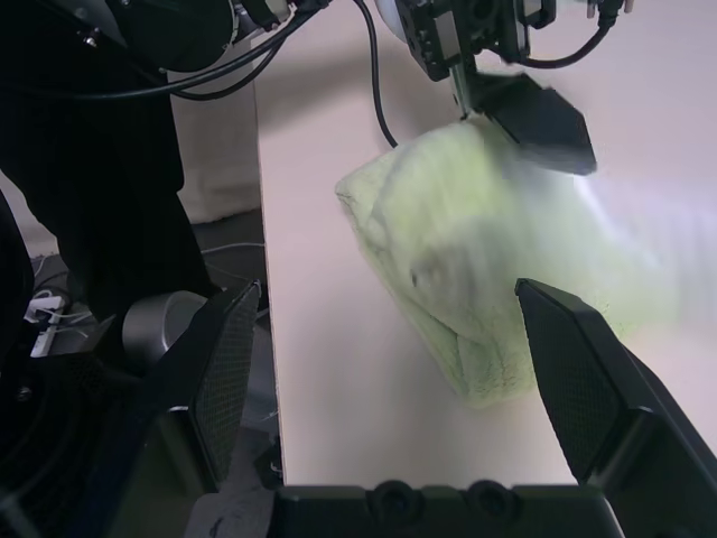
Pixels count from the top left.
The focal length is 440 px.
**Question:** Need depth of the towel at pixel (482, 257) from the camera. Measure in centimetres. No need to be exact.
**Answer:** About 24 centimetres.

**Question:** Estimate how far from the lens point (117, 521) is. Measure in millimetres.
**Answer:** About 61 millimetres.

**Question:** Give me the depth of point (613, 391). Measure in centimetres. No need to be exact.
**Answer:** About 8 centimetres.

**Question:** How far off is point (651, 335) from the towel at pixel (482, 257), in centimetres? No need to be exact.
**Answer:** About 9 centimetres.

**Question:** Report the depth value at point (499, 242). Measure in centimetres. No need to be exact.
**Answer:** About 24 centimetres.

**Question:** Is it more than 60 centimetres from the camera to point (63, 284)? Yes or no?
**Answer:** Yes.

